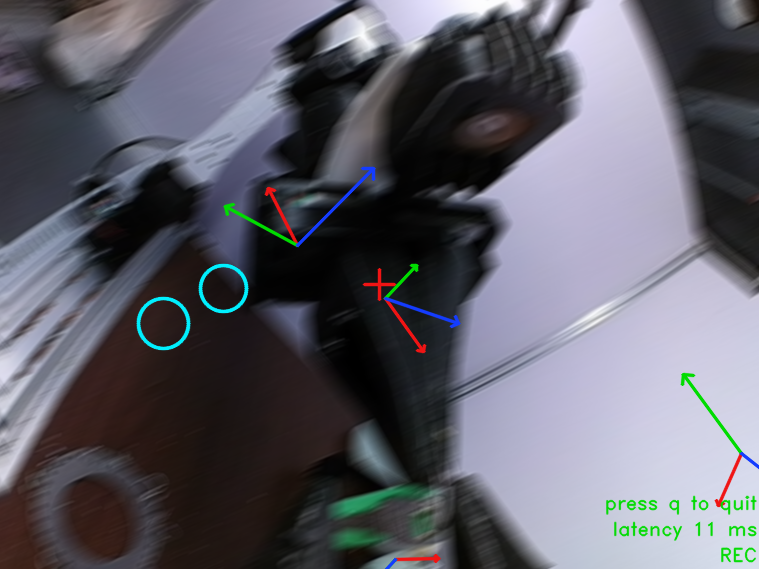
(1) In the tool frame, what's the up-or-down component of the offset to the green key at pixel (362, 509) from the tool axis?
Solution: 0.023 metres down
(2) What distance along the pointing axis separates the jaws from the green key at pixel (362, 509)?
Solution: Around 0.012 metres
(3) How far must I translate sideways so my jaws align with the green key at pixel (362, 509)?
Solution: 0.009 metres left
